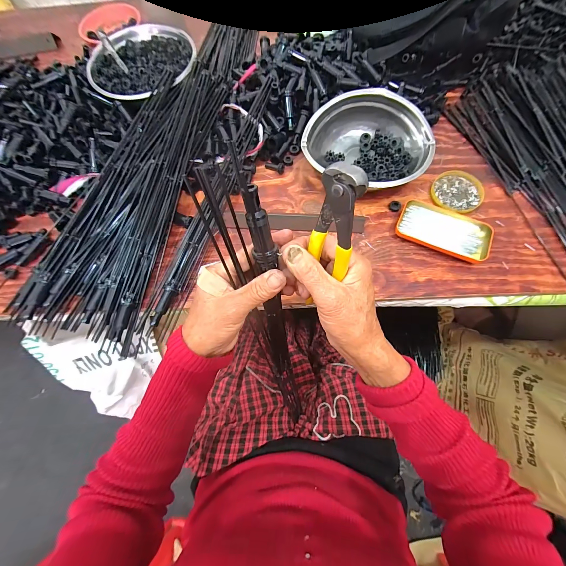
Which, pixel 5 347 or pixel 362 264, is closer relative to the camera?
pixel 362 264

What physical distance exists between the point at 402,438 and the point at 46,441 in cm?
159.2

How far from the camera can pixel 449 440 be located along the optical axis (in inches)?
9.74

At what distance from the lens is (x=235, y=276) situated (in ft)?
0.835

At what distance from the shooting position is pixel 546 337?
0.904 metres

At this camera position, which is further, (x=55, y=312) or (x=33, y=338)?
(x=33, y=338)

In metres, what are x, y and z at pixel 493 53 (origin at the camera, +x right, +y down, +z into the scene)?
(0.446, -0.486, 0.555)

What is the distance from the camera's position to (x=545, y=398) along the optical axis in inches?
26.16

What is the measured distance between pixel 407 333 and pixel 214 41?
105.5cm

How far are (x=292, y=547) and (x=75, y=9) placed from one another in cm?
134.4

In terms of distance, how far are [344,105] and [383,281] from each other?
32.0cm

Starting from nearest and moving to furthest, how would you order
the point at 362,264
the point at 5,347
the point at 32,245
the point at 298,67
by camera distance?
the point at 362,264, the point at 32,245, the point at 298,67, the point at 5,347

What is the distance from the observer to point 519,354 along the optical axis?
898mm

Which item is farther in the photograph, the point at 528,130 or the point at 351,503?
the point at 528,130

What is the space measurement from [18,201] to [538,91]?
101.2cm

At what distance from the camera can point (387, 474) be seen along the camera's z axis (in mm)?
435

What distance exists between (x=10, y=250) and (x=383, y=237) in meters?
0.657

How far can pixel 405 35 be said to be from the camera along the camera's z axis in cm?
54.2

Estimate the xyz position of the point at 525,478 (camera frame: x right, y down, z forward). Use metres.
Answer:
(0.640, 0.514, 0.689)

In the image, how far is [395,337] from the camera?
94.3 cm

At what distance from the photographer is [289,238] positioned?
24.9 cm

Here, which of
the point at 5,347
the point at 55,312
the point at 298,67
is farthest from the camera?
the point at 5,347

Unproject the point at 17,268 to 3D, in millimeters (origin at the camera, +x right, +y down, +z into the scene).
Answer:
(-467, -25, 460)
